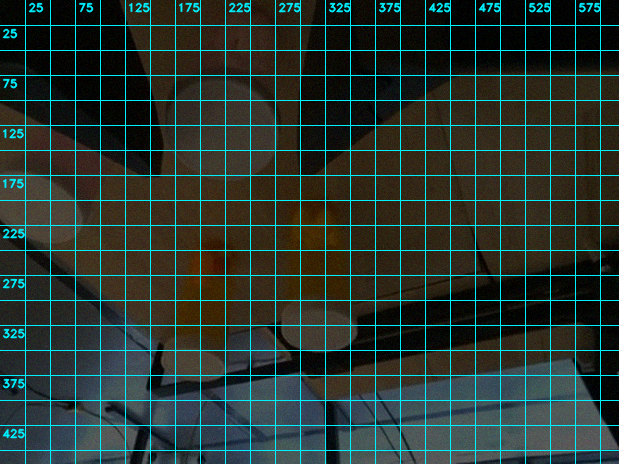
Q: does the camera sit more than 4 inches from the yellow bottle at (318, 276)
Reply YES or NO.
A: YES
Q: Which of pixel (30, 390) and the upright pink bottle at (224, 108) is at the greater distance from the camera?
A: pixel (30, 390)
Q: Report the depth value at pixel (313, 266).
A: approx. 6.4 inches
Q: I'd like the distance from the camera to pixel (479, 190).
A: approx. 14.8 inches
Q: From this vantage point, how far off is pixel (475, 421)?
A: approx. 106.3 inches
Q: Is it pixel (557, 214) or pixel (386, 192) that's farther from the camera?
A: pixel (557, 214)
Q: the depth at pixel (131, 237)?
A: approx. 7.9 inches
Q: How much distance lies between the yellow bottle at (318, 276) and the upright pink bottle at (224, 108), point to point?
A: approx. 3.3 inches
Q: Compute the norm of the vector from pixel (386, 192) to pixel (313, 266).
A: approx. 1.9 inches
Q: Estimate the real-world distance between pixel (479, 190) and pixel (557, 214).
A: approx. 3.1 inches
